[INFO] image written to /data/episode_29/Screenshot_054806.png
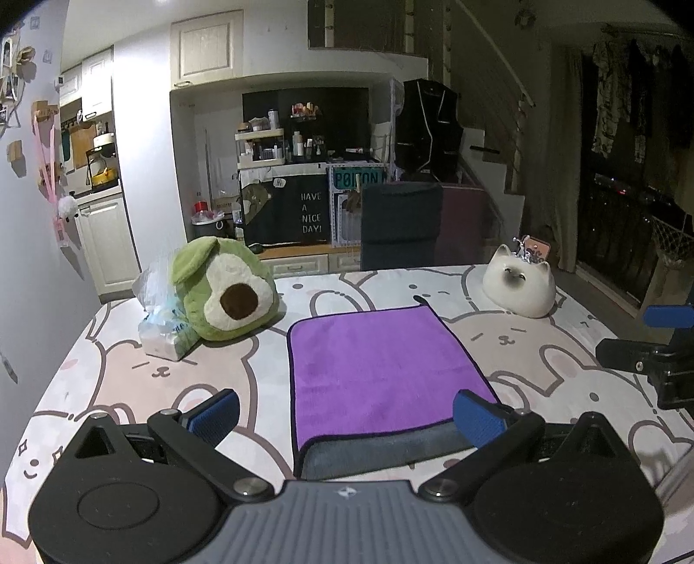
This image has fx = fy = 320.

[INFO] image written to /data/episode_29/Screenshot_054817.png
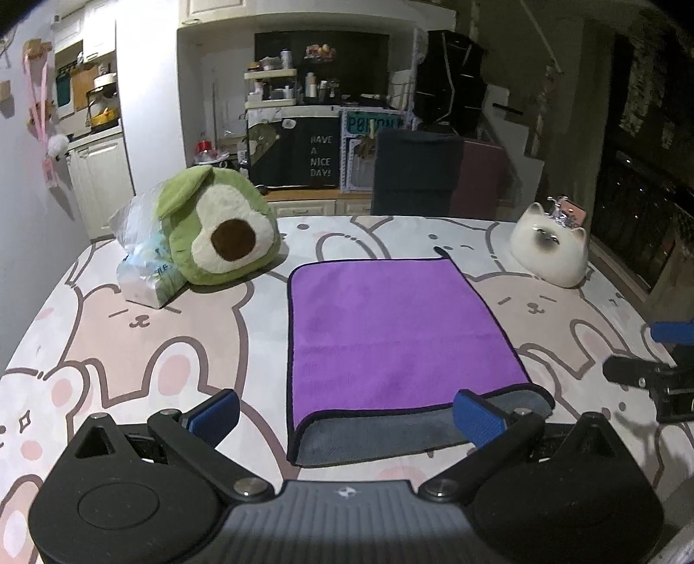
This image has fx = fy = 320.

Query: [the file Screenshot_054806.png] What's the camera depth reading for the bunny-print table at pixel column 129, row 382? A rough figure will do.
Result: 45 cm.
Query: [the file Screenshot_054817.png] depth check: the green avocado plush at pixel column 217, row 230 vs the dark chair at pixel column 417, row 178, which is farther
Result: The dark chair.
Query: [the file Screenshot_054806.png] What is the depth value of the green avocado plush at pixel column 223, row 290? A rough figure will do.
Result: 52 cm.
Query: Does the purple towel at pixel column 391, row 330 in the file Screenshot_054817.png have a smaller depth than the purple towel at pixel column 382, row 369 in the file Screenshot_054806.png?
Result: Yes.
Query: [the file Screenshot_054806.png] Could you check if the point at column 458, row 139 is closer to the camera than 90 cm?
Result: No.
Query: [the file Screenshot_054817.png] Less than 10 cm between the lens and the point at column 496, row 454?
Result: Yes.
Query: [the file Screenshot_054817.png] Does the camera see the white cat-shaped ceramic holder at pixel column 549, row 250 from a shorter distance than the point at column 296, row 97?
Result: Yes.
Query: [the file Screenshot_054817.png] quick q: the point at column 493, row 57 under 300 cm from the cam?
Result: Yes.
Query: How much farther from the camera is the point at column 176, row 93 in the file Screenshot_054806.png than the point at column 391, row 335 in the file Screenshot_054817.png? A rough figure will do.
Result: 110 cm.
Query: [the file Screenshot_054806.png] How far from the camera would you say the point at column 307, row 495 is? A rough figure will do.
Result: 6 cm.
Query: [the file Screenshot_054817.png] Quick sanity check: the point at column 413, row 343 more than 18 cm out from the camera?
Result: Yes.
